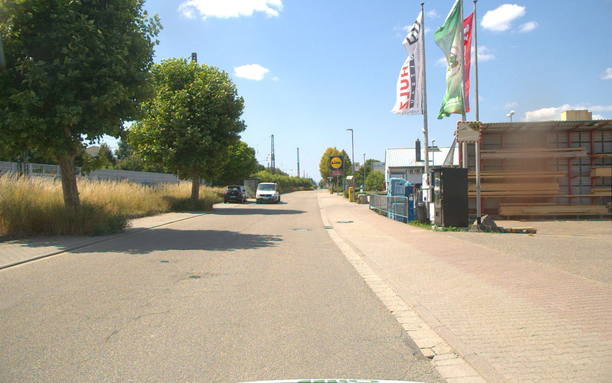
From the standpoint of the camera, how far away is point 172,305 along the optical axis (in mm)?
6737

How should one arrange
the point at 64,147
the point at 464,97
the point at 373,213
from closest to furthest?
the point at 64,147 < the point at 464,97 < the point at 373,213

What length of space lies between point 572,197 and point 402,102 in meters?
19.7

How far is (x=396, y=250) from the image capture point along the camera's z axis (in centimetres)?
1256

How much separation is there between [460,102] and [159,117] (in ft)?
63.8

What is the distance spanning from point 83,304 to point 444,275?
5.64 m

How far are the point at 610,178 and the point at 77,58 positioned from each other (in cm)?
3266

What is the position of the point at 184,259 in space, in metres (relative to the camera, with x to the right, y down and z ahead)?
(-2.78, 1.49, 11.25)

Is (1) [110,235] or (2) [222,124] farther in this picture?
(2) [222,124]

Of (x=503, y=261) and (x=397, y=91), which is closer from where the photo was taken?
(x=503, y=261)

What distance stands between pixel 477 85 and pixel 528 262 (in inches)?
450

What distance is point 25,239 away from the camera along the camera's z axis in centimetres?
1471

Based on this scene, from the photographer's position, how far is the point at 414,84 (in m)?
20.2

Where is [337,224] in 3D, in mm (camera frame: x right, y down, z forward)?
(1154, 1460, 22153)

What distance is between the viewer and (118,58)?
1510 cm

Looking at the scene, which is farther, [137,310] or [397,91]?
[397,91]

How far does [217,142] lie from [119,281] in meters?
24.6

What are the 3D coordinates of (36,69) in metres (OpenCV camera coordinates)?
(-7.40, -3.06, 13.88)

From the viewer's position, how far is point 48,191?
1925cm

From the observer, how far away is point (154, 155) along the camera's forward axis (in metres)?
32.4

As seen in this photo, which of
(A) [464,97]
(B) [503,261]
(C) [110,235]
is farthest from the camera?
(A) [464,97]

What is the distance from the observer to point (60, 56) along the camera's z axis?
15.3 m

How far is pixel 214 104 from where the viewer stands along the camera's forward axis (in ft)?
107
